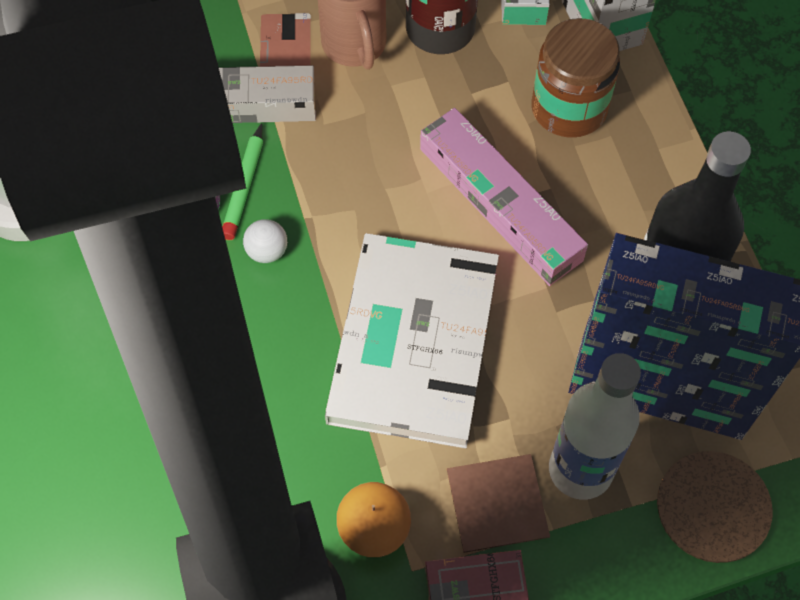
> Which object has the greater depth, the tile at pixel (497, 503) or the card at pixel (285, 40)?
The card.
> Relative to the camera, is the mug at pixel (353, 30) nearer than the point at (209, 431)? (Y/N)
N.
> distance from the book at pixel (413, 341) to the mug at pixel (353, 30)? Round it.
0.3 meters.
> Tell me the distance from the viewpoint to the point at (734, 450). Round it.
1.2 meters.
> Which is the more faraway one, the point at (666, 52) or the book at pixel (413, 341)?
The point at (666, 52).
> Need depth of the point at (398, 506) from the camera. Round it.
1.1 meters.
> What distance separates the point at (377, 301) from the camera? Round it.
1.2 meters.
